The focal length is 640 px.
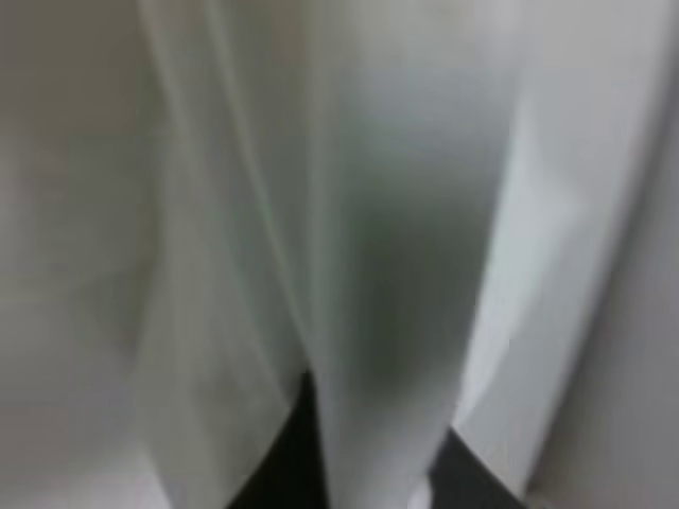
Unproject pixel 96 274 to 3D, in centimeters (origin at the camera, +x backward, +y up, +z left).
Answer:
(-20.0, -0.5, 7.5)

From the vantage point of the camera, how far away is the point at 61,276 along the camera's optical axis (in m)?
0.193

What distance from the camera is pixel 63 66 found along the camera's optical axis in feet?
0.558

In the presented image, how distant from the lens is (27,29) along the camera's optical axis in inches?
6.32

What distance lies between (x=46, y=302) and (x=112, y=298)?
2.1 cm

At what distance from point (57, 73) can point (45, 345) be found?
0.082m

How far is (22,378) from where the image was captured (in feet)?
0.650

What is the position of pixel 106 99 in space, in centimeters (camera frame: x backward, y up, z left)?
(-18.1, 4.5, 6.5)

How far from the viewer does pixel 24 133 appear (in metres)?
0.170

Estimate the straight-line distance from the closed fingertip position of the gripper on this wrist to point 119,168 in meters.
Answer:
0.115

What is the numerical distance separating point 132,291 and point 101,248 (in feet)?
0.066

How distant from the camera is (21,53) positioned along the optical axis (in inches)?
6.37

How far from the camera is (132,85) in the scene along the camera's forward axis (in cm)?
18.5

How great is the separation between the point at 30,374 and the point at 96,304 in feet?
0.093

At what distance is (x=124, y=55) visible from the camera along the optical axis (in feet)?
0.590

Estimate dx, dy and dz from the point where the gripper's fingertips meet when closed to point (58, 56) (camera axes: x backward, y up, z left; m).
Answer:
(-0.049, 0.083, 0.077)

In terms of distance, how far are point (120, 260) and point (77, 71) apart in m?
0.059

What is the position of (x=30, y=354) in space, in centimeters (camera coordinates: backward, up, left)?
(-19.7, -2.9, 9.3)

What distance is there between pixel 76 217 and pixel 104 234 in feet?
0.035

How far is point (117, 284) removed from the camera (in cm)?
20.7
